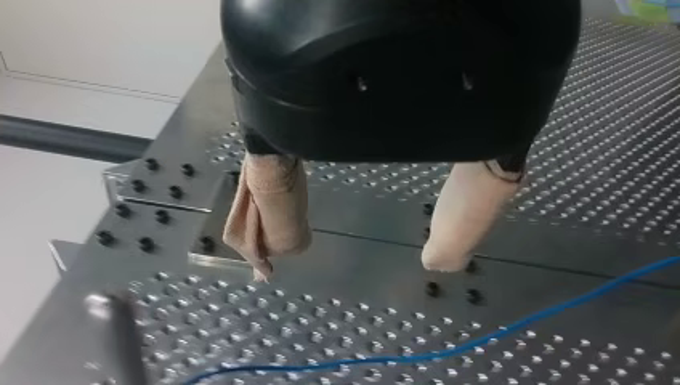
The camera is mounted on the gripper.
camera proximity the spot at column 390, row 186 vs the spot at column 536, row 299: The spot at column 536, row 299
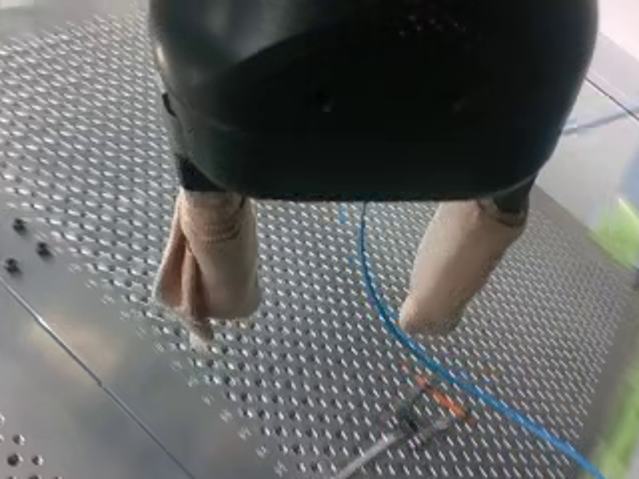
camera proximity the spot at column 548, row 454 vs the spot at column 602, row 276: The spot at column 548, row 454
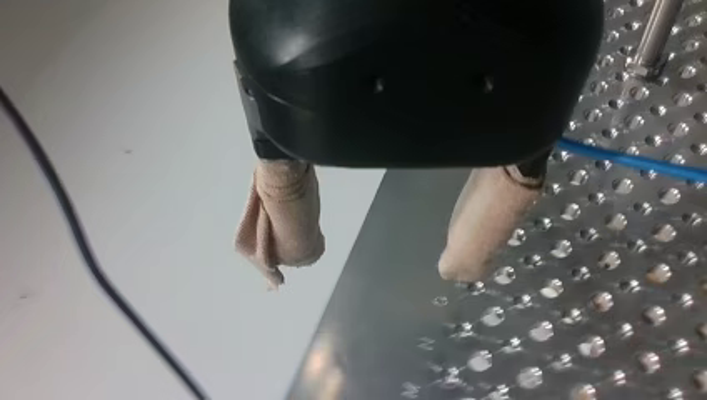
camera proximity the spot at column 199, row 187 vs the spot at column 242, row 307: The spot at column 242, row 307
